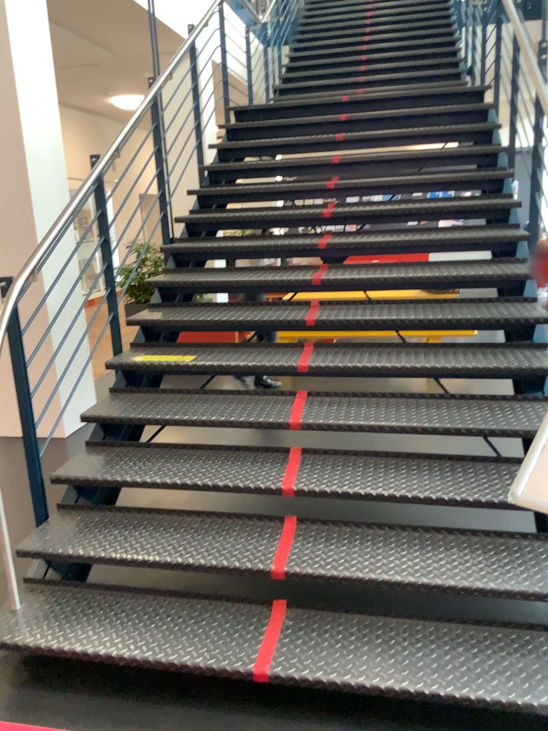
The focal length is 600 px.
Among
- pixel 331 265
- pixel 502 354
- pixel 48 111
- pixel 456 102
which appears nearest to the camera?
pixel 502 354

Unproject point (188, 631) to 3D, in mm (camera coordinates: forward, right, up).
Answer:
(2041, -285, -923)

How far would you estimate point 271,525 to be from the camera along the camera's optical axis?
2.44 metres

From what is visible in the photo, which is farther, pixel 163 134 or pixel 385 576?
pixel 163 134

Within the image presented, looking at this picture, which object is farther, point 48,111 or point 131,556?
point 48,111

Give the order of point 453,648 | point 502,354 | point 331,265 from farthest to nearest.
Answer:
point 331,265 > point 502,354 > point 453,648

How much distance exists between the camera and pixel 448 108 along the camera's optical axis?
14.7 feet

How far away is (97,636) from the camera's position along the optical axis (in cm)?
205

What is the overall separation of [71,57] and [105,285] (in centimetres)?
223

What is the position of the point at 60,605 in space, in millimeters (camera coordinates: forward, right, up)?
(2205, -776, -903)

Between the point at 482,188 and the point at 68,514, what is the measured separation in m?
3.09

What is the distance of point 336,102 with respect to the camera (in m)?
4.82

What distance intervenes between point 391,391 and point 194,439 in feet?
3.03

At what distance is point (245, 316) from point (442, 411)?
122cm

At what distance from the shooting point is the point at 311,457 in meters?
2.56

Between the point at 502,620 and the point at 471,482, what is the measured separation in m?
0.49

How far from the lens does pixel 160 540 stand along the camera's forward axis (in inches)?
91.3

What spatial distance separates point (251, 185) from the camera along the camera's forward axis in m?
4.22

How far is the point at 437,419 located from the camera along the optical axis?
8.30ft

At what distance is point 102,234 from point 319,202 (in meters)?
1.53

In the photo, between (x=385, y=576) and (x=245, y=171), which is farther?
(x=245, y=171)

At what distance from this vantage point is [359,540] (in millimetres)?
2242

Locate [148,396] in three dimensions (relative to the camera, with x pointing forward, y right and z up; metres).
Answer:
(2.98, -0.61, -0.19)
